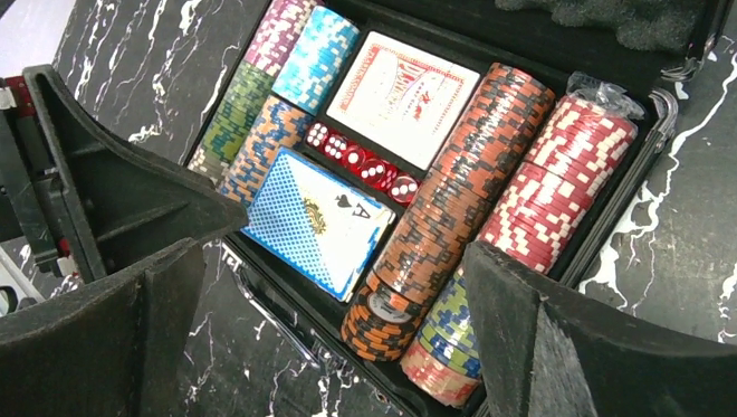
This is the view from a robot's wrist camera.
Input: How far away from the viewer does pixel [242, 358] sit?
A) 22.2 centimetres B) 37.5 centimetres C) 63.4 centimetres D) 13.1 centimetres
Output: B
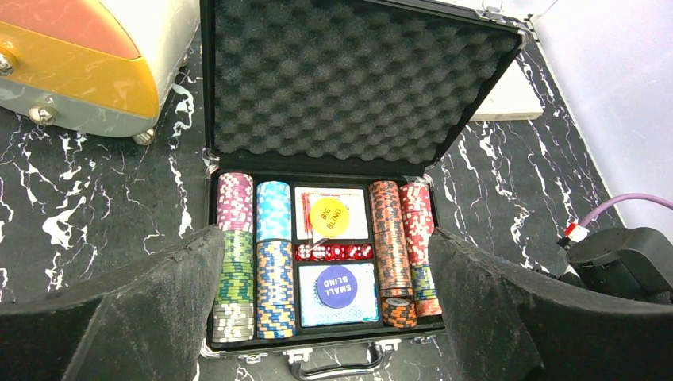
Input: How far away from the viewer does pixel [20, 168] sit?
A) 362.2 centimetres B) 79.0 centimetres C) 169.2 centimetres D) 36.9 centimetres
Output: D
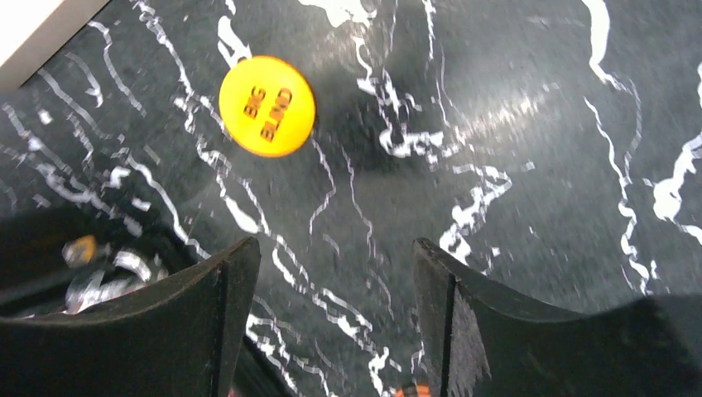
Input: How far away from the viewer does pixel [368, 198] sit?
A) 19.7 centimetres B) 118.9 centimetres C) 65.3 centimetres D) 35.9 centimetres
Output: A
